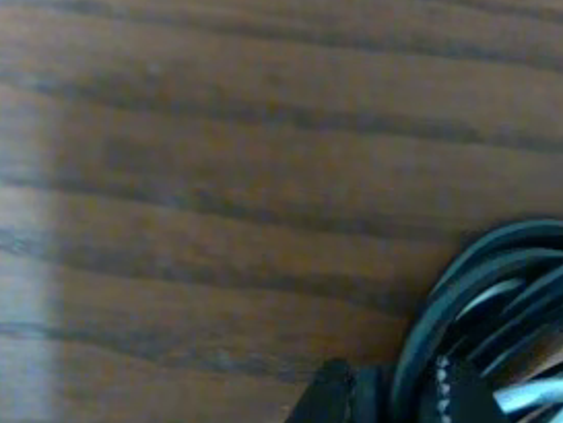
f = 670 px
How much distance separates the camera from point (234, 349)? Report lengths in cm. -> 10.2 cm
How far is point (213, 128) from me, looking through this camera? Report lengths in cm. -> 9.7 cm
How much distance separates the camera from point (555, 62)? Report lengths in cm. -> 9.7 cm
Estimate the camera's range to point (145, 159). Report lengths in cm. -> 9.8 cm
